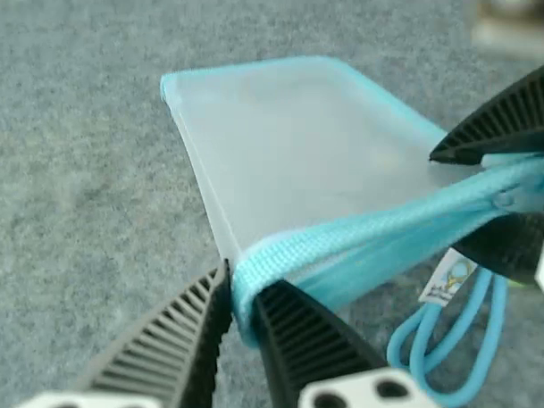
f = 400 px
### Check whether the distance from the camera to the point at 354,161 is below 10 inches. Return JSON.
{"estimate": true}

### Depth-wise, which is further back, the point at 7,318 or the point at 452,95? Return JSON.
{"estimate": "point at 452,95"}

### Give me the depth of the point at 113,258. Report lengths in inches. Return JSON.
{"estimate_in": 9.0}

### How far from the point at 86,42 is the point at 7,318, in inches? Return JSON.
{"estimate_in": 8.4}

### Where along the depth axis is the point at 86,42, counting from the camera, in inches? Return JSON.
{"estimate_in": 12.6}

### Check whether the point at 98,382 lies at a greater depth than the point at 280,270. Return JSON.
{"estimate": false}

